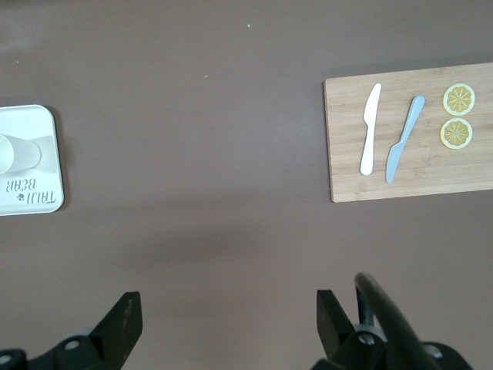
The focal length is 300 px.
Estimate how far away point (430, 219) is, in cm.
59.2
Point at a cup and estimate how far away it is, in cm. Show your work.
Position in the image: (19, 153)
Edges: (20, 139), (20, 169)
Size in the image = 169 − 139 = 30 px
Physical size ≈ 5.9 cm
Depth = focal length × physical size ÷ size in the image = 300 × 5.9 ÷ 30 = 59.0 cm
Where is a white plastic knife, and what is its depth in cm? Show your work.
Position in the image: (372, 103)
Edges: (364, 175), (374, 86)
Size in the image = √((374 − 364)² + (175 − 86)²) = 90 px
Physical size ≈ 16.8 cm
Depth = focal length × physical size ÷ size in the image = 300 × 16.8 ÷ 90 = 56.0 cm
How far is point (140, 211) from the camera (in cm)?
61.6
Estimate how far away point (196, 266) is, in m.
0.622
